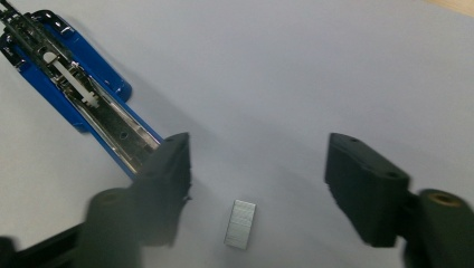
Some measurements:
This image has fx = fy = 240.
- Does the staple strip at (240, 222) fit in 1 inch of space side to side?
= yes
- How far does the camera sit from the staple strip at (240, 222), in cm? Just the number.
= 14
